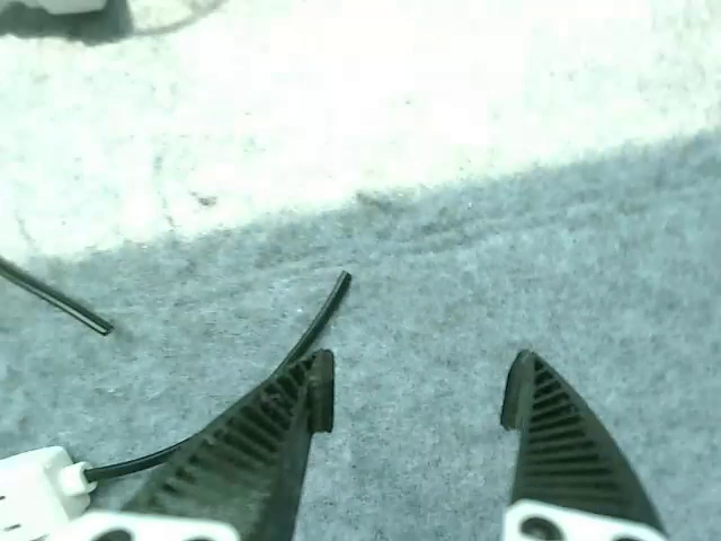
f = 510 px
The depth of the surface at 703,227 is 18.1 cm.
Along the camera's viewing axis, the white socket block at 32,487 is 17.8 cm out.
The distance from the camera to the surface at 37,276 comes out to 19.0 cm.
